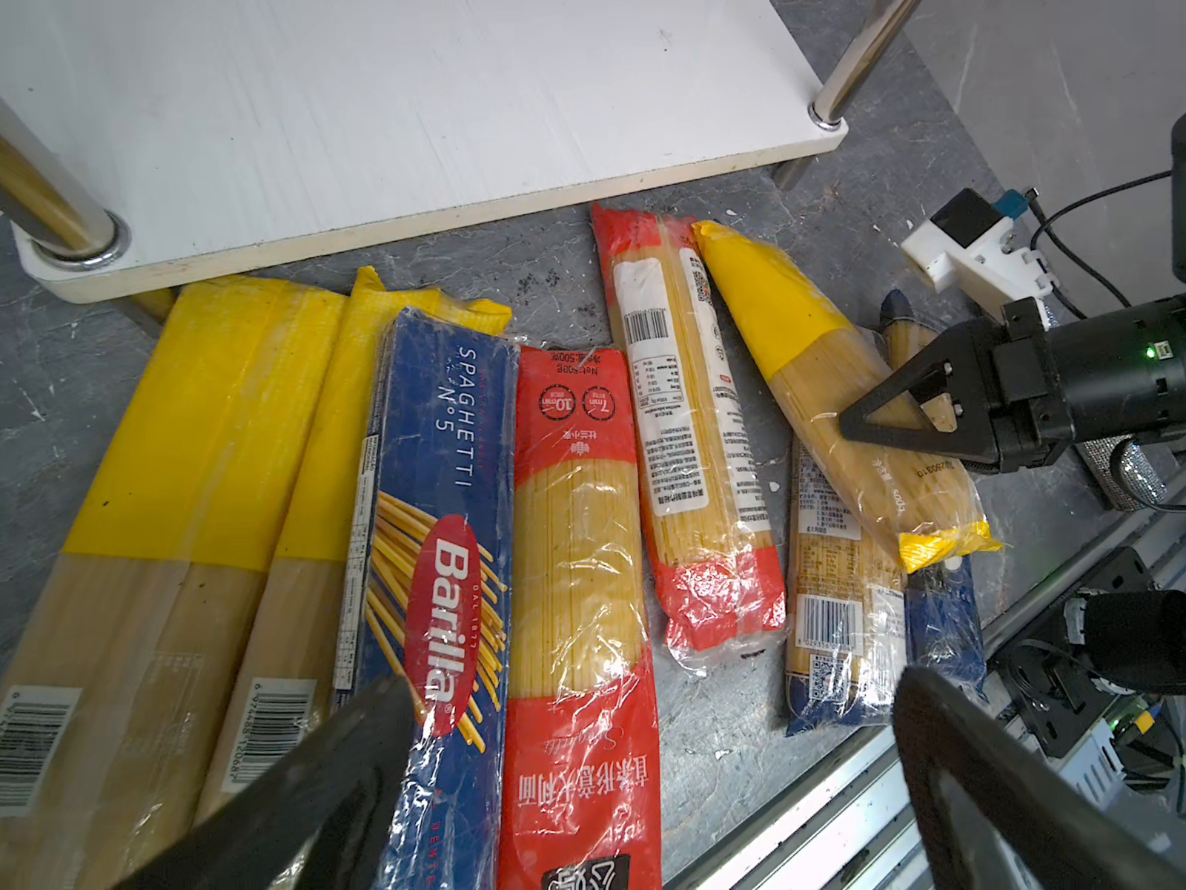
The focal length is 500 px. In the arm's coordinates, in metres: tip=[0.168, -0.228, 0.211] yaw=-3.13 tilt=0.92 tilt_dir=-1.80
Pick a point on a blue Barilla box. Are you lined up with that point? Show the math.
Blue Barilla box: pixel (439, 501)
Going straight down, the gripper lands at: (543, 680)
Offset right in the picture ≈ -0.056 m
Offset up in the picture ≈ 0.070 m
Picture right, in the arm's axes = (cos(yaw), sin(yaw)) = (cos(-3.13), sin(-3.13)) = (-1.000, -0.012)
Picture up, in the arm's axes = (-sin(yaw), cos(yaw)) = (0.012, -1.000)
Move = offset right × picture right + offset up × picture up = -0.056 × (-1.000, -0.012) + 0.070 × (0.012, -1.000) = (0.057, -0.069) m
Target = tip + move = (0.168, -0.228) + (0.057, -0.069) = (0.225, -0.297) m
Distance to move = √(0.057² + (-0.069)²) = 0.089 m
Lined up (within 0.02 m)? 0.089 ≥ 0.02, so no
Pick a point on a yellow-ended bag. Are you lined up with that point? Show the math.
Yellow-ended bag: pixel (807, 362)
Going straight down, the gripper lands at: (543, 680)
Offset right in the picture ≈ 0.149 m
Offset up in the picture ≈ 0.172 m
Picture right, in the arm's axes = (cos(yaw), sin(yaw)) = (cos(-3.13), sin(-3.13)) = (-1.000, -0.012)
Picture up, in the arm's axes = (-sin(yaw), cos(yaw)) = (0.012, -1.000)
Move = offset right × picture right + offset up × picture up = 0.149 × (-1.000, -0.012) + 0.172 × (0.012, -1.000) = (-0.147, -0.174) m
Target = tip + move = (0.168, -0.228) + (-0.147, -0.174) = (0.021, -0.402) m
Distance to move = √((-0.147)² + (-0.174)²) = 0.228 m
Lined up (within 0.02 m)? 0.228 ≥ 0.02, so no
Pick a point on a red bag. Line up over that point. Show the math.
Red bag: pixel (581, 540)
Going straight down, the gripper lands at: (543, 680)
Offset right in the picture ≈ 0.015 m
Offset up in the picture ≈ 0.064 m
Picture right, in the arm's axes = (cos(yaw), sin(yaw)) = (cos(-3.13), sin(-3.13)) = (-1.000, -0.012)
Picture up, in the arm's axes = (-sin(yaw), cos(yaw)) = (0.012, -1.000)
Move = offset right × picture right + offset up × picture up = 0.015 × (-1.000, -0.012) + 0.064 × (0.012, -1.000) = (-0.014, -0.064) m
Target = tip + move = (0.168, -0.228) + (-0.014, -0.064) = (0.154, -0.292) m
Distance to move = √((-0.014)² + (-0.064)²) = 0.066 m
Lined up before the move (within 0.02 m)? 0.066 ≥ 0.02, so no
